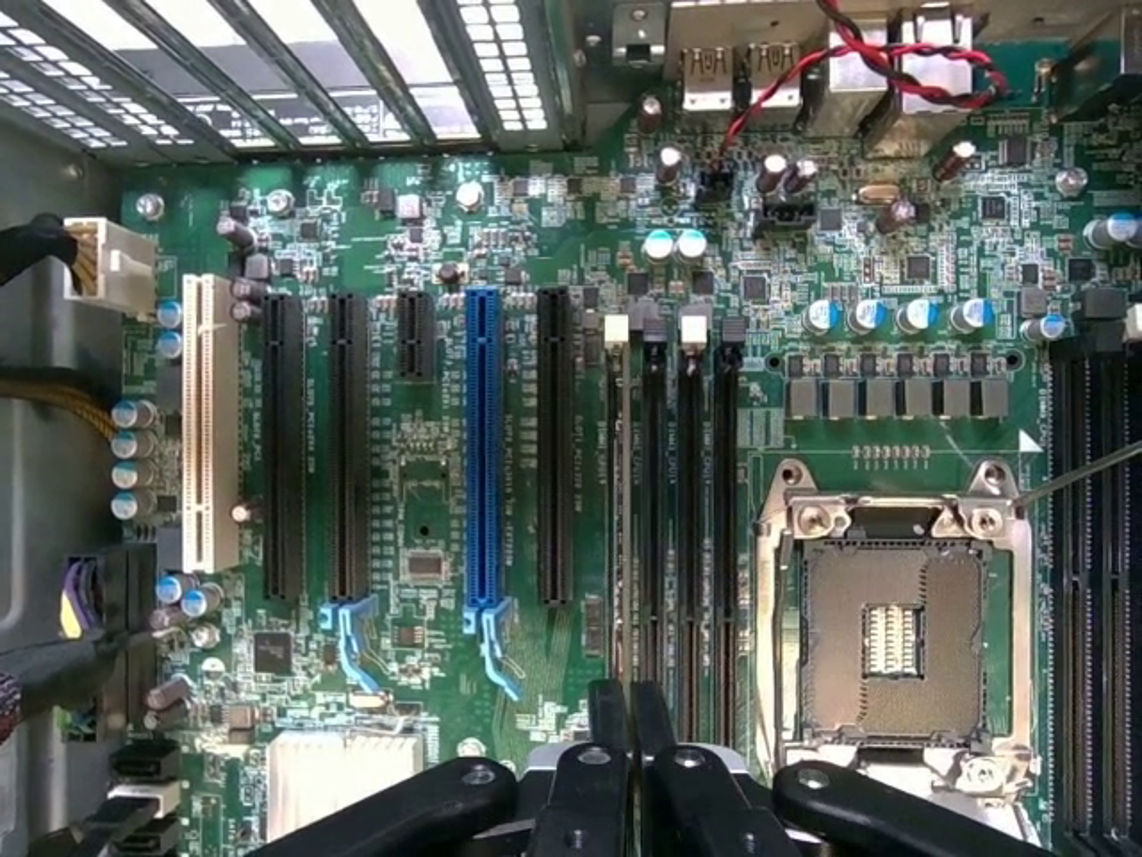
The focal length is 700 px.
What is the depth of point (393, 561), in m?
0.211
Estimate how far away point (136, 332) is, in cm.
21.6
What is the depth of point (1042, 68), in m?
0.190
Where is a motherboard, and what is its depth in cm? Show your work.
Location: (429, 538)
Opposite edges: (124, 458), (1052, 445)
Span in the image = sqrt((1052 - 124)^2 + (458 - 445)^2) = 928 px
Actual span: about 27.1 cm
Depth = focal length * actual span / span in the image = 700 * 27.1 / 928 = 20.4 cm
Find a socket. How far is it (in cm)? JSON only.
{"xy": [885, 632], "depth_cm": 19.8}
